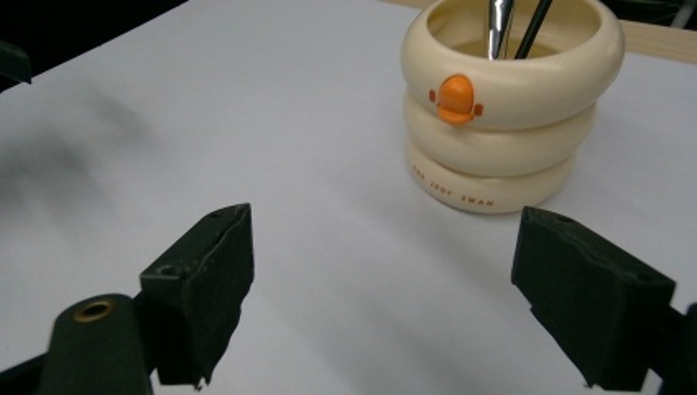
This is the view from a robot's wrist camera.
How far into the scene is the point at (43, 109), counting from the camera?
Around 0.397m.
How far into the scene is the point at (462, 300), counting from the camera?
Around 0.185m.
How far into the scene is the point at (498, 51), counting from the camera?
Around 0.192m.
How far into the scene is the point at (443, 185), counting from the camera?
Around 0.207m.
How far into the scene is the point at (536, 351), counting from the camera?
Around 0.164m.
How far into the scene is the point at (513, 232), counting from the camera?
Around 0.205m.
